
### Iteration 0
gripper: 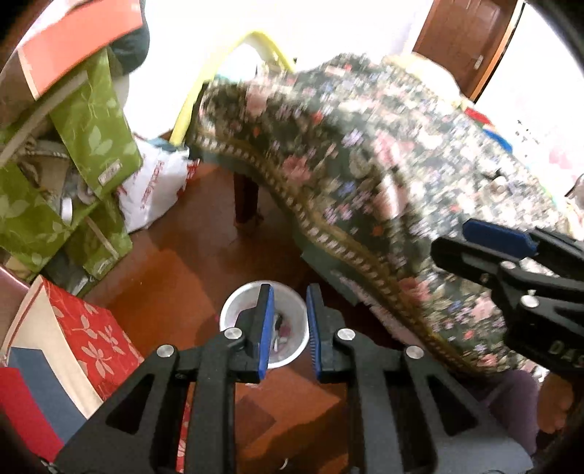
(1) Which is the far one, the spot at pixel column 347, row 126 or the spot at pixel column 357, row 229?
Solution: The spot at pixel column 357, row 229
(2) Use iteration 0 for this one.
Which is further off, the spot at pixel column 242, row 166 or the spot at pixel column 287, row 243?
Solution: The spot at pixel column 287, row 243

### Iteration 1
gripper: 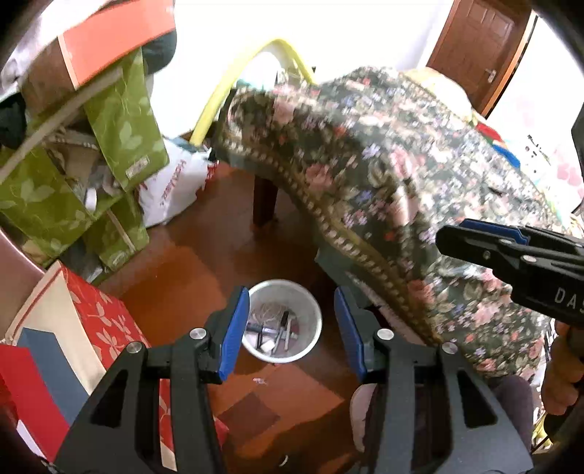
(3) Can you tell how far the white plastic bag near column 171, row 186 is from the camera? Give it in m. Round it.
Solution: 0.65 metres
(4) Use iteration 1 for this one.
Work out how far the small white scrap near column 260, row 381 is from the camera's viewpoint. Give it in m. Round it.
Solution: 0.52 metres
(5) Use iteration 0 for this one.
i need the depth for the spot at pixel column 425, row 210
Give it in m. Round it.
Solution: 0.27 metres
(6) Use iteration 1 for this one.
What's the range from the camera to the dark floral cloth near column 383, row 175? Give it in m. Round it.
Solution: 0.31 metres
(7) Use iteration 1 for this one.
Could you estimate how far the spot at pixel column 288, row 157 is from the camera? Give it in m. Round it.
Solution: 0.40 metres
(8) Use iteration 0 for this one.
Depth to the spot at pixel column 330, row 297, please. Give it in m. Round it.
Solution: 0.66 metres
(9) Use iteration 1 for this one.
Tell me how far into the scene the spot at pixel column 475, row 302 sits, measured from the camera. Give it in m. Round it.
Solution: 0.29 metres
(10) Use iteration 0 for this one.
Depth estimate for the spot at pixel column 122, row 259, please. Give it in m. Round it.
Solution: 0.59 metres
